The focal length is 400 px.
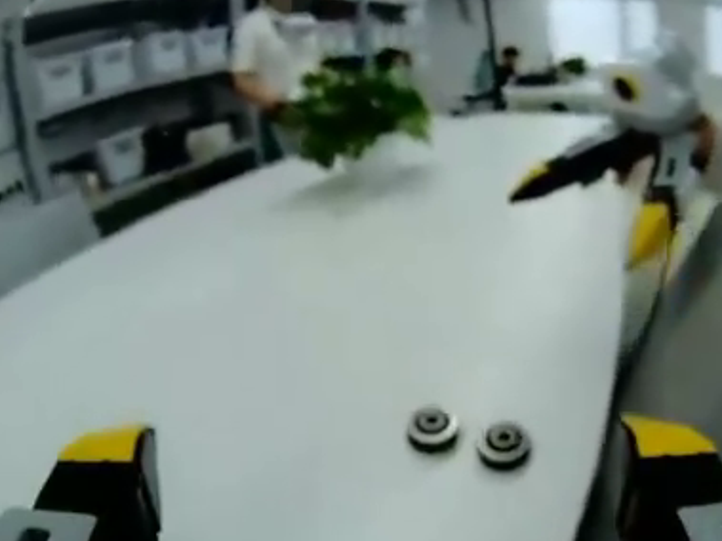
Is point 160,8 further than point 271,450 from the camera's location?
Yes

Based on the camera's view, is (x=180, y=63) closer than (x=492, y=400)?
No

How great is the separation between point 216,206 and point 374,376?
824 millimetres

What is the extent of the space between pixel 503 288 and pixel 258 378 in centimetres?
32.4

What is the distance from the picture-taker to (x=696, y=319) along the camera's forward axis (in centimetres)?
26.1

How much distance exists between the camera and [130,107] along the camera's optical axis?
7.537 ft

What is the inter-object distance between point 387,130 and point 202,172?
2315 millimetres

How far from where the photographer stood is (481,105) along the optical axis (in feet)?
6.418

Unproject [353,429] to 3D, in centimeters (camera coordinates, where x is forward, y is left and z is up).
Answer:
(34.7, 0.8, -14.4)

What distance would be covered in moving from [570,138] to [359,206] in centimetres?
87.3

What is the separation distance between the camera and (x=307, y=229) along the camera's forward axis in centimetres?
80.0

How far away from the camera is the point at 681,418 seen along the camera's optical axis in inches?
8.87

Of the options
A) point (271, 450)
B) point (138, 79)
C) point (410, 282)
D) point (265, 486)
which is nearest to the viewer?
point (265, 486)

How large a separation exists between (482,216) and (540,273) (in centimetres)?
23.3

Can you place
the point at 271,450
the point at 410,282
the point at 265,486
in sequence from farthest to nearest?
the point at 410,282, the point at 271,450, the point at 265,486

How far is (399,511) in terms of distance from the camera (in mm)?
265

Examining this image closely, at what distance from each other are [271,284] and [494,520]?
1.533 ft

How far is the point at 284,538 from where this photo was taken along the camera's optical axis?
0.254 m

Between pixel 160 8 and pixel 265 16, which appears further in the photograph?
pixel 160 8

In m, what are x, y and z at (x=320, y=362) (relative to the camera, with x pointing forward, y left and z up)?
(0.437, 0.044, -0.102)

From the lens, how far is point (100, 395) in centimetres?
41.6

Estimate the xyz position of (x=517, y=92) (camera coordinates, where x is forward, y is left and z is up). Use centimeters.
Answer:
(303.3, -133.2, 150.6)

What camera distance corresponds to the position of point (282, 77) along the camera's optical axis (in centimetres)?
156.1
